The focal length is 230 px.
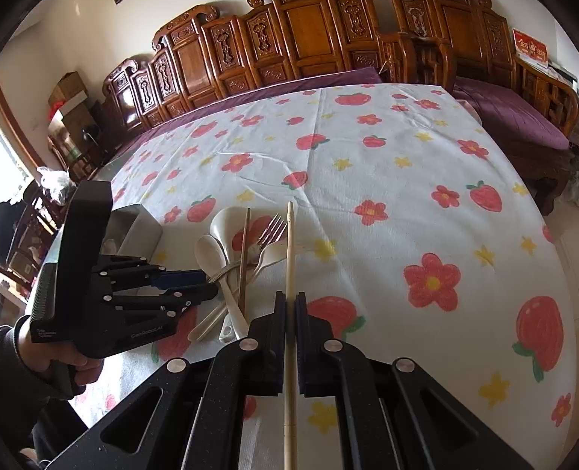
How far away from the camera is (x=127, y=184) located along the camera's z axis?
51.2 cm

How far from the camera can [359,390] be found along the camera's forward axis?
0.055 meters

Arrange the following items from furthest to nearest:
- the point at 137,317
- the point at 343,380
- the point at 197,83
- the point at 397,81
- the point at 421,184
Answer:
the point at 197,83 → the point at 397,81 → the point at 421,184 → the point at 137,317 → the point at 343,380

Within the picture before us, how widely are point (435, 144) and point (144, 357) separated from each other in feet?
1.559

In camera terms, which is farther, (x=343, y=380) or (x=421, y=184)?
(x=421, y=184)

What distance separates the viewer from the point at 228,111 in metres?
0.587

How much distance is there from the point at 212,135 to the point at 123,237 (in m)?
0.305

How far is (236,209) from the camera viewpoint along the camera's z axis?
270mm

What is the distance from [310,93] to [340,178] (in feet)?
1.201

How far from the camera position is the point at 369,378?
0.194 ft

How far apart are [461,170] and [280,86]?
1.004 metres

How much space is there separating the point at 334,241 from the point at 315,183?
9.3cm

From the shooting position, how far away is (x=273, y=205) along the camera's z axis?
281 millimetres

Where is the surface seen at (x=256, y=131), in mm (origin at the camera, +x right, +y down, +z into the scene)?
(-67, -210, 434)

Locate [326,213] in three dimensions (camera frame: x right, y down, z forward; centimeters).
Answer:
(4.0, -2.4, 25.1)

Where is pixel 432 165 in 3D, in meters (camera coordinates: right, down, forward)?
(0.187, -0.092, 0.252)

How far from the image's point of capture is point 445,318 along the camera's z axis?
15.0 centimetres

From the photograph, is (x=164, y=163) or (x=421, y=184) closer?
(x=421, y=184)

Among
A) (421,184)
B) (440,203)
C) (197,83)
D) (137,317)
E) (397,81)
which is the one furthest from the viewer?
(197,83)

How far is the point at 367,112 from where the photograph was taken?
0.374m

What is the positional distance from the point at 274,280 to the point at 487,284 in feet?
0.675

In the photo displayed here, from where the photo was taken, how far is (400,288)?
178 millimetres

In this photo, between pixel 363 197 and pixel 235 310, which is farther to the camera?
pixel 363 197
